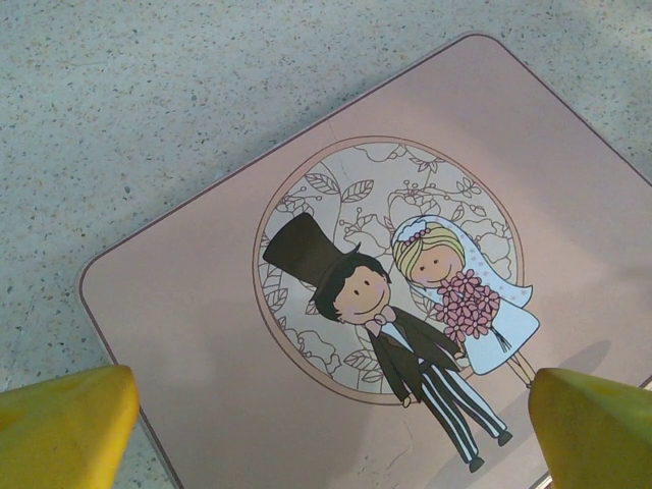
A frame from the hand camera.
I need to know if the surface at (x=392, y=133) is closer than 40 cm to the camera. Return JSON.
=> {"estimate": true}
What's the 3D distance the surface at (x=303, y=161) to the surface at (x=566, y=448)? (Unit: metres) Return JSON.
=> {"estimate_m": 0.145}
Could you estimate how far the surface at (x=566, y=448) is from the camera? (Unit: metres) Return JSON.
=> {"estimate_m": 0.080}
